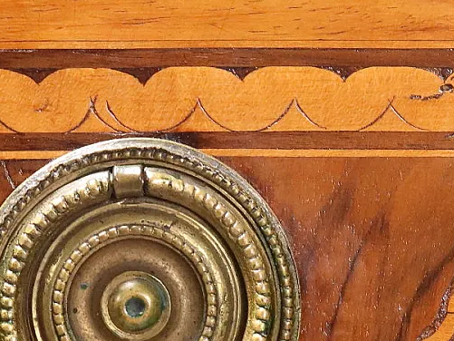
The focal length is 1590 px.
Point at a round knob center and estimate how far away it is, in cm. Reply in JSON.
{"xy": [136, 306], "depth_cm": 28.2}
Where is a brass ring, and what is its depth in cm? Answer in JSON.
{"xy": [134, 303], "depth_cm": 28.2}
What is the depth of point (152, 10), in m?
0.276
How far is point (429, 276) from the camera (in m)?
0.279
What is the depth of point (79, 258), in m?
0.281
